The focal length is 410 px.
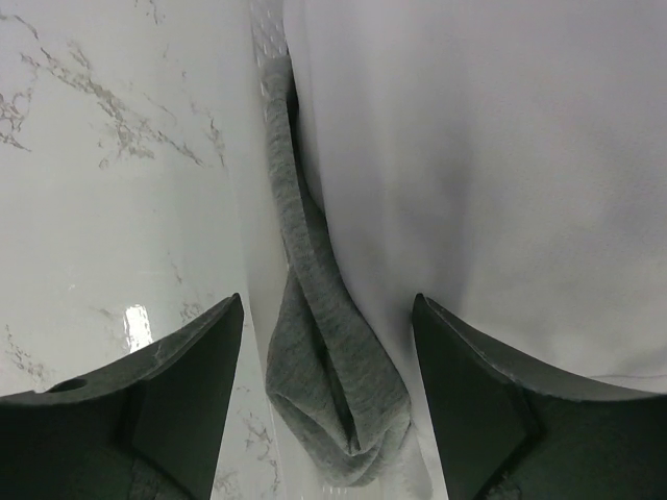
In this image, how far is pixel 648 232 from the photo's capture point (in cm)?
13.5

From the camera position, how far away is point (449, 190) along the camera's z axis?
0.15 meters

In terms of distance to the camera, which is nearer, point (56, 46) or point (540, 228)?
point (540, 228)

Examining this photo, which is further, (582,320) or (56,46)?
(56,46)

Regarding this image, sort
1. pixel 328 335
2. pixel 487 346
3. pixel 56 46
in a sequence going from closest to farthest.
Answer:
1. pixel 487 346
2. pixel 328 335
3. pixel 56 46

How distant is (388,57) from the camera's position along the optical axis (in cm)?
14.1

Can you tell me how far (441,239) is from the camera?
14.8cm

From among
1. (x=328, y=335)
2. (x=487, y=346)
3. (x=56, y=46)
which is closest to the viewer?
(x=487, y=346)

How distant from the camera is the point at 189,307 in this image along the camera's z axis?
0.25 meters

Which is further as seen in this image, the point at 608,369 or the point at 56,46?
the point at 56,46

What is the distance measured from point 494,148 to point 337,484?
14.4cm

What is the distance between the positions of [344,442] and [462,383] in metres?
0.06

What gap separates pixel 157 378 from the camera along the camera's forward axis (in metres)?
0.08

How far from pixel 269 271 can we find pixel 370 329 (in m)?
0.04

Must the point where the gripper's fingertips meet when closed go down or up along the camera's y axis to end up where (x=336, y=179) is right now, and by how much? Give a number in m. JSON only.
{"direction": "up", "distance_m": 0.046}

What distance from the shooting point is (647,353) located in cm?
14.6

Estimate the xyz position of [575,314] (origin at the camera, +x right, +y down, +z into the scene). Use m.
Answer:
(0.088, 0.023, 0.146)

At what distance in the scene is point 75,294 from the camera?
0.25 metres

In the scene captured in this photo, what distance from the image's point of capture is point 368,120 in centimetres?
14.4

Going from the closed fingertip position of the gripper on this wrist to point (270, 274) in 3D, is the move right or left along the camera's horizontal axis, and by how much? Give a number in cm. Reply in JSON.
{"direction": "left", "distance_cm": 2.0}

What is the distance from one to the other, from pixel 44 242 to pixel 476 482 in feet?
0.87

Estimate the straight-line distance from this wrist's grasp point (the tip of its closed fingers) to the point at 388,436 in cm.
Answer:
7.4

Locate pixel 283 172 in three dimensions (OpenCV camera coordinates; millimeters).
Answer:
(-16, -27, 138)

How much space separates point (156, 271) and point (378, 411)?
17.2cm

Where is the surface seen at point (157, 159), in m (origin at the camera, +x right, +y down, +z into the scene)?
(-0.105, -0.055, 0.246)

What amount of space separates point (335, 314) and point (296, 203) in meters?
0.04

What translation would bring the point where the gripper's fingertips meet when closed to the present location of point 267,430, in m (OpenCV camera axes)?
(-0.040, 0.096, 0.113)
